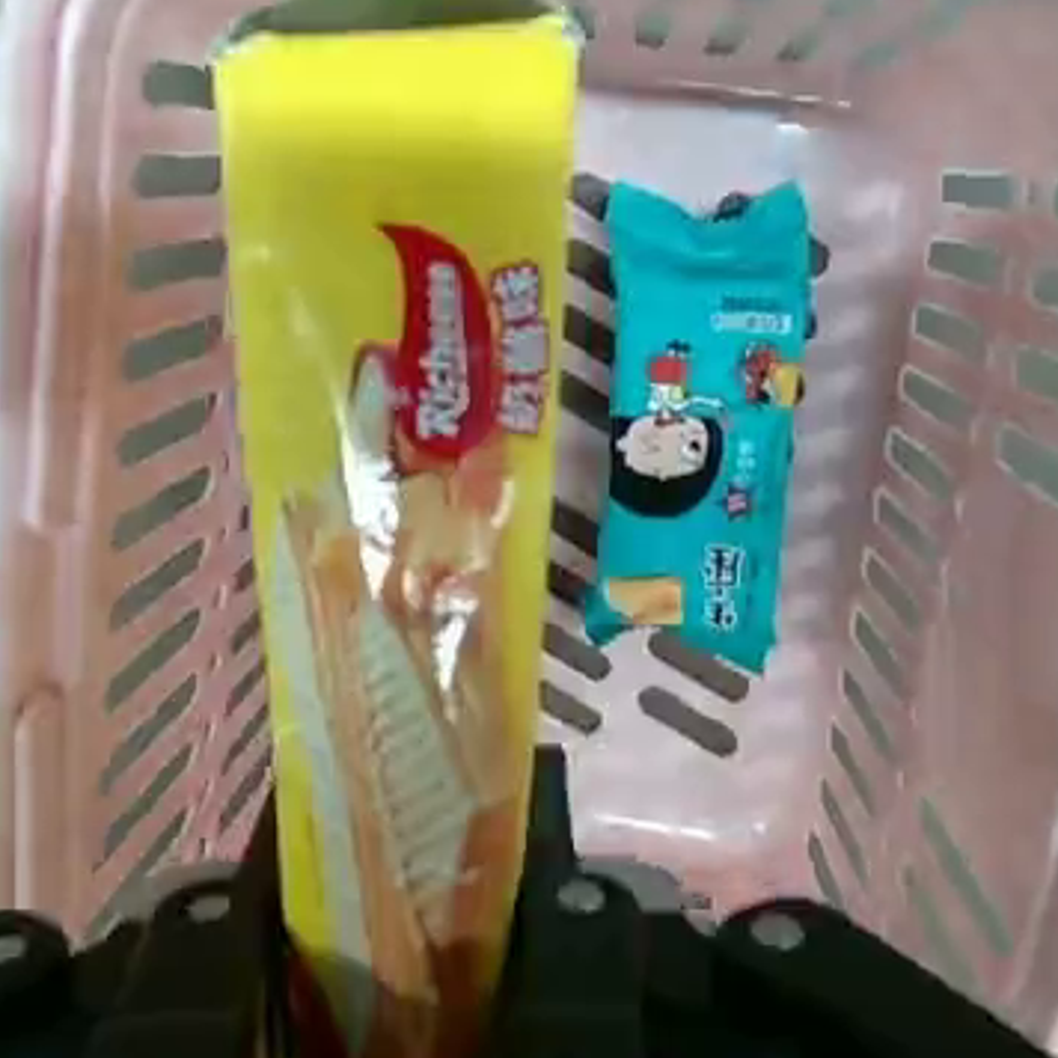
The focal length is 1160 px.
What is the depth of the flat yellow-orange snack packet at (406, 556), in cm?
10.0
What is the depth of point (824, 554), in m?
0.326
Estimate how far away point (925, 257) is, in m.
0.293
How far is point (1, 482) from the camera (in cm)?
18.6
